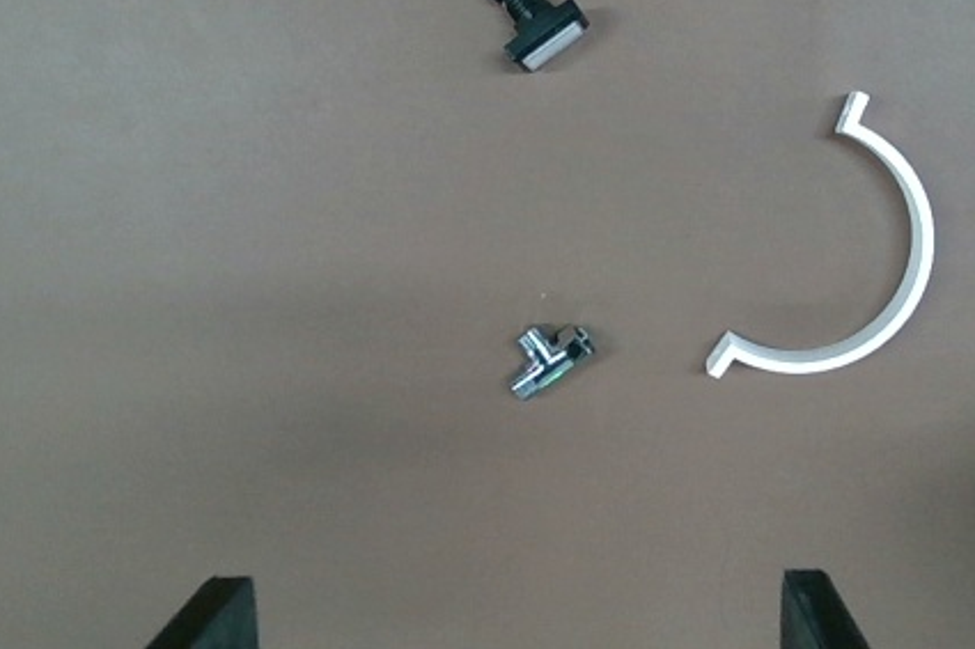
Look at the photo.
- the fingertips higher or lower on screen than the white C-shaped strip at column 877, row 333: Lower
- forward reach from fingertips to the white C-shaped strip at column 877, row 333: 38.0 cm
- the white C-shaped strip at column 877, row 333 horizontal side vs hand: Right
